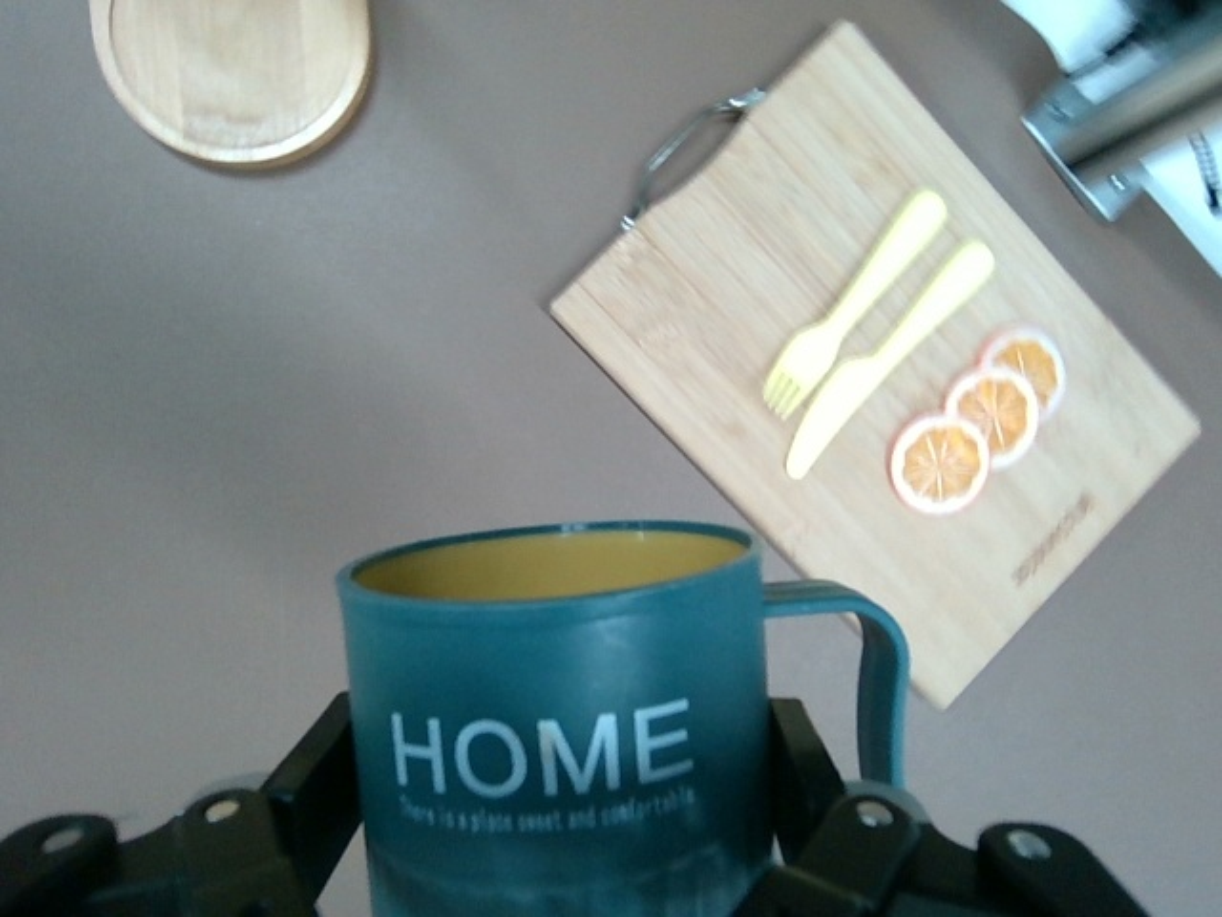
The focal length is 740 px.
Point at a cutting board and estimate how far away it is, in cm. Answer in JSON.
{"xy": [690, 306], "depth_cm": 40.9}
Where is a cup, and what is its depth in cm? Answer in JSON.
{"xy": [558, 692], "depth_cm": 10.2}
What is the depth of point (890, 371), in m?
0.422
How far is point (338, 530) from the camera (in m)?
0.403
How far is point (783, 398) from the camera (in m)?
0.415
